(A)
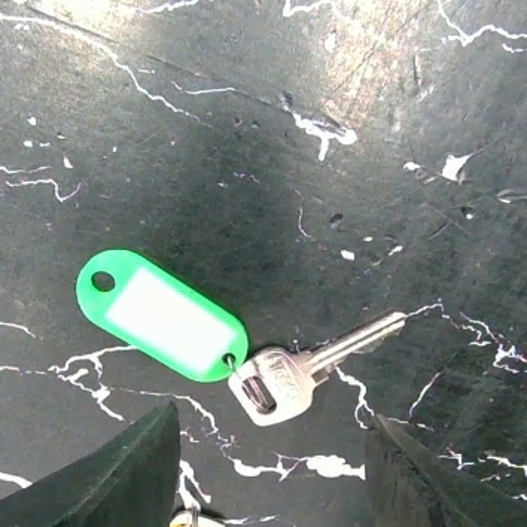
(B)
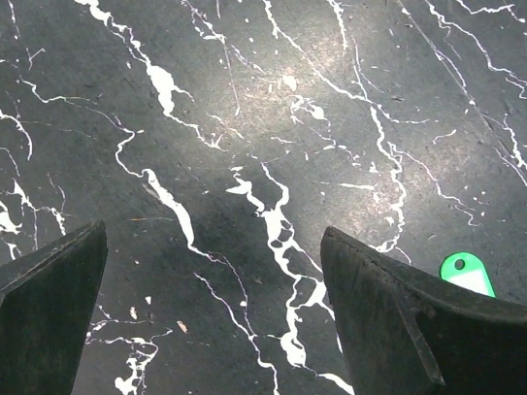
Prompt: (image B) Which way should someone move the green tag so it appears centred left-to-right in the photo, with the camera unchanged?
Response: left

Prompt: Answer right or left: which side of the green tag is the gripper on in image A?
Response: right

